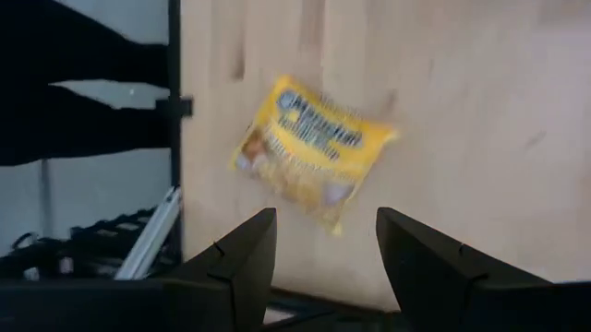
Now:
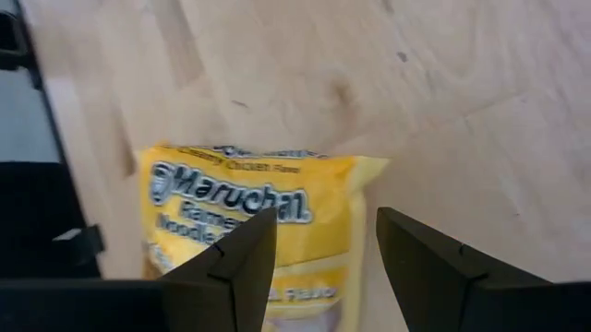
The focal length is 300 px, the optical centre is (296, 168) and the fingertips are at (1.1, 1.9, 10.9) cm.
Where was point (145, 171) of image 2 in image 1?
[277, 90]
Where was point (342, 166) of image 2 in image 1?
[382, 131]
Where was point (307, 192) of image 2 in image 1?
[363, 135]
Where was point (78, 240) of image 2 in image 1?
[167, 102]
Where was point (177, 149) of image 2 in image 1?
[299, 86]
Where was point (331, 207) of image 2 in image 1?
[371, 148]
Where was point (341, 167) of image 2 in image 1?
[381, 131]
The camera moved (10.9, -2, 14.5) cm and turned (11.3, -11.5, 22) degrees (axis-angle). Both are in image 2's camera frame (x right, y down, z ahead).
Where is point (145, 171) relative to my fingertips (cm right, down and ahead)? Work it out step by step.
Same point in image 1: (277, 90)
Lens distortion: small
Corrected for the turn = (277, 90) rotated by (-11.3, 11.5, -22) degrees = (320, 151)
Disparity in x = 320 - 145 = 175 px
Pixels from centre = 320 - 296 = 24 px
Depth = (focal length * move right - pixels from centre * move ahead) / disparity = (300 * 10.9 - 24 * 14.5) / 175 = (3270 - 348) / 175 = 2922 / 175 = 16.7 cm
Right of the camera = (x - centre x) * depth / focal length = (145 - 296) * 16.7 / 300 = -8.4 cm
Down from the camera = (y - centre y) * depth / focal length = (171 - 168) * 16.7 / 300 = 0.2 cm
Offset = (right, down, depth) - fingertips = (-8.4, 0.2, 16.7) - (1.1, 1.9, 10.9) = (-9.5, -1.7, 5.8) cm
If I closed now, would that point be between the fingertips? no
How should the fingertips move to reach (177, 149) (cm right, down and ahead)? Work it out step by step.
Same point in image 1: (299, 86)
Lens distortion: small
Corrected for the turn = (299, 86) rotated by (-11.3, 11.5, -22) degrees = (338, 139)
Disparity in x = 338 - 177 = 161 px
Pixels from centre = 338 - 296 = 42 px
Depth = (focal length * move right - pixels from centre * move ahead) / disparity = (300 * 10.9 - 42 * 14.5) / 161 = (3270 - 609) / 161 = 2661 / 161 = 16.5 cm
Right of the camera = (x - centre x) * depth / focal length = (177 - 296) * 16.5 / 300 = -6.5 cm
Down from the camera = (y - centre y) * depth / focal length = (149 - 168) * 16.5 / 300 = -1.0 cm
Offset = (right, down, depth) - fingertips = (-6.5, -1.0, 16.5) - (1.1, 1.9, 10.9) = (-7.6, -2.9, 5.6) cm
If I closed now, would that point be between the fingertips? no
